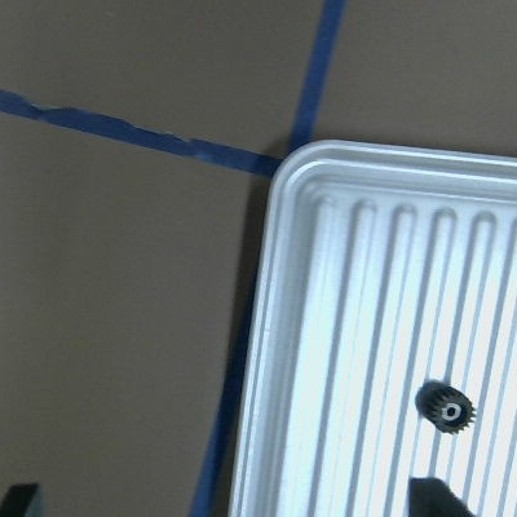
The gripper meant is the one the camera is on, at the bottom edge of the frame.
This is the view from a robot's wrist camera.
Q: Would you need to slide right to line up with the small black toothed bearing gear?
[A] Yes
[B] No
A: [A] Yes
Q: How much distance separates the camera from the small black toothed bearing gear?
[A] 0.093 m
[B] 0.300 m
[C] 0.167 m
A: [B] 0.300 m
